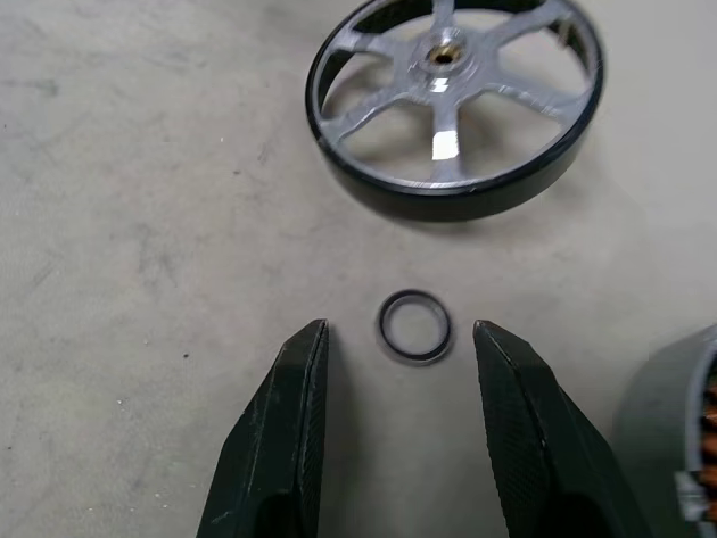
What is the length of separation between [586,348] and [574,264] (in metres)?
0.025

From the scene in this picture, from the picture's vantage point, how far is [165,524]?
0.298ft

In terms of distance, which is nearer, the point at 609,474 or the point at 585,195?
the point at 609,474

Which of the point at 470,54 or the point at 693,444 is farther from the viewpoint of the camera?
the point at 470,54

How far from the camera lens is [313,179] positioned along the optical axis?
13.4 centimetres

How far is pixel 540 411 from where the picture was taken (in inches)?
2.76

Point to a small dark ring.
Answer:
(414, 327)

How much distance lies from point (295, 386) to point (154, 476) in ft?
0.153

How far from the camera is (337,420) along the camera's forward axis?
0.336 feet

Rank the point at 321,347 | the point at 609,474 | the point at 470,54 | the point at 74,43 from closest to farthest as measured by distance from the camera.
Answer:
the point at 609,474, the point at 321,347, the point at 470,54, the point at 74,43

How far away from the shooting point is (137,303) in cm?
11.3

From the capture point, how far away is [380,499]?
0.095 m

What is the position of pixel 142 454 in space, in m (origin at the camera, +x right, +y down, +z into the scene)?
(-0.047, 0.041, 0.097)

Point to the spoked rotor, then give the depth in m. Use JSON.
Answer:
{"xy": [454, 92], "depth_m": 0.115}

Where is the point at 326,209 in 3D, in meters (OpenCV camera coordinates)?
(-0.009, -0.017, 0.129)

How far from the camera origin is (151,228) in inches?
4.86

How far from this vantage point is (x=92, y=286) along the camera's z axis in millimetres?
115

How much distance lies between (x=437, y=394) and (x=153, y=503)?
6.6 centimetres
